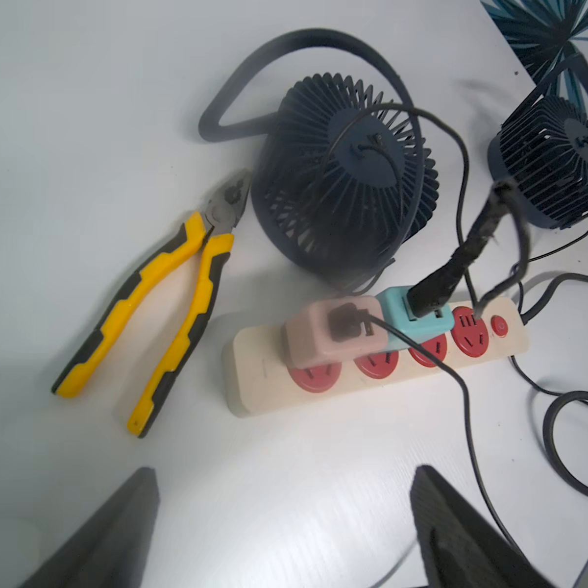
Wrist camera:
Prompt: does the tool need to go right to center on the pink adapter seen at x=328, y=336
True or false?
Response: true

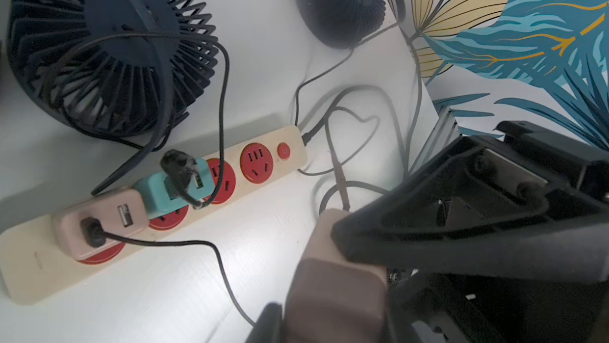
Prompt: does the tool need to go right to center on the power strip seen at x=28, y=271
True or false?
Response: false

